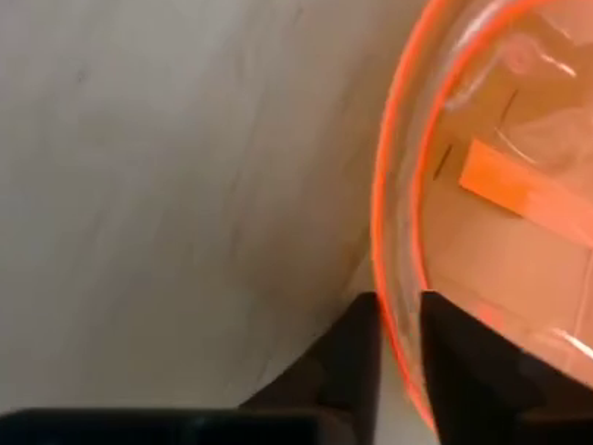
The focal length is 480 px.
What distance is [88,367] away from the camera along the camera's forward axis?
0.310 ft

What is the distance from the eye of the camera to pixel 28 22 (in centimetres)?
8.6

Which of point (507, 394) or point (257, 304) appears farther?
point (257, 304)

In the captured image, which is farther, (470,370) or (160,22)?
(160,22)

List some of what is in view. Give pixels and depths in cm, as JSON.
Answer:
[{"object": "small translucent orange plastic plate", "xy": [583, 194], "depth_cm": 12.9}]

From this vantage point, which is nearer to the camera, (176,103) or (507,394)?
(507,394)

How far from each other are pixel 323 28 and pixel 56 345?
0.265 feet

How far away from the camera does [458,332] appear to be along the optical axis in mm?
80

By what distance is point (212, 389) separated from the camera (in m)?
0.10

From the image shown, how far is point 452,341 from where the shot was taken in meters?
0.08

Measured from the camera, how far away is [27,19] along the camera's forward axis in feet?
0.28

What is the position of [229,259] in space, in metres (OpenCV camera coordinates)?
(-0.013, 0.008, 0.100)

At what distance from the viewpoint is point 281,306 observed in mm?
104

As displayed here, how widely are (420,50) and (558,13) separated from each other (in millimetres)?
46

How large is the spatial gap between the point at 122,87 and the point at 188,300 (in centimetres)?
4.2

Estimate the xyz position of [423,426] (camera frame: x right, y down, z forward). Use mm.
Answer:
(33, 53, 120)

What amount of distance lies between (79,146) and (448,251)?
0.280 feet

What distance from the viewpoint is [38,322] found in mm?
91
